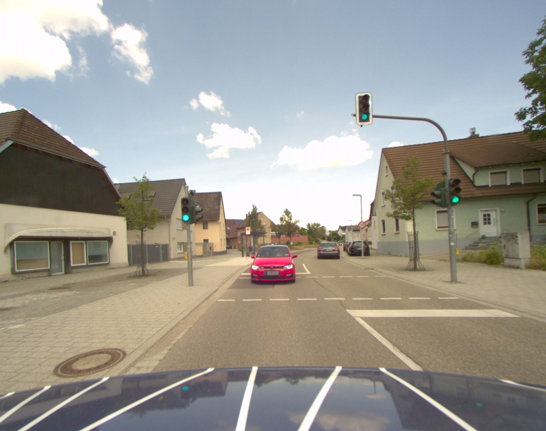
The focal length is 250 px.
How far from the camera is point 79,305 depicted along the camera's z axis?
6347 millimetres

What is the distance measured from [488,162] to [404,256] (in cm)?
874

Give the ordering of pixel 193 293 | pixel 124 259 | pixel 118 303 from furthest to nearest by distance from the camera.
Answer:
pixel 124 259 → pixel 193 293 → pixel 118 303

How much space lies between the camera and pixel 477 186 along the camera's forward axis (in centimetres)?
1951

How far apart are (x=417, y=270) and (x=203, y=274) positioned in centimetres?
1032

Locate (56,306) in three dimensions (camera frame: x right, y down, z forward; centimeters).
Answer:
(-612, 256, 631)

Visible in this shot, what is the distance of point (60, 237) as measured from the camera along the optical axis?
13260 mm

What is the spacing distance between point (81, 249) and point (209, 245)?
73.8 feet

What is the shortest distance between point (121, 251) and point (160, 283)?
10.9m

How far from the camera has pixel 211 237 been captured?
37378 millimetres

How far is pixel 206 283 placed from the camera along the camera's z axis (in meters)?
9.72

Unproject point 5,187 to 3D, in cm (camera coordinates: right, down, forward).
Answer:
(-1366, -142, 1185)

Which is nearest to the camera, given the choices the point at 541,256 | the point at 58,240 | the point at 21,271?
the point at 541,256

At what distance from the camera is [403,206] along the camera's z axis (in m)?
12.5

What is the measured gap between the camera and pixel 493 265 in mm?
12453

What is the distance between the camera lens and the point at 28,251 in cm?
1223

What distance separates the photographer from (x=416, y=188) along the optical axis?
11.4 meters

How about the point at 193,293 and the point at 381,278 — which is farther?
the point at 381,278

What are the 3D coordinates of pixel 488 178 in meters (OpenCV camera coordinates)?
(15.32, -2.47, 19.41)

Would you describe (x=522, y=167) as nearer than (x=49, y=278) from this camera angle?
No

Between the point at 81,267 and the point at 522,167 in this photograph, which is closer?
the point at 81,267

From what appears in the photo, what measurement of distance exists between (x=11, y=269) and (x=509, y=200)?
31162 mm

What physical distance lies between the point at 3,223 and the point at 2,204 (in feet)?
3.07
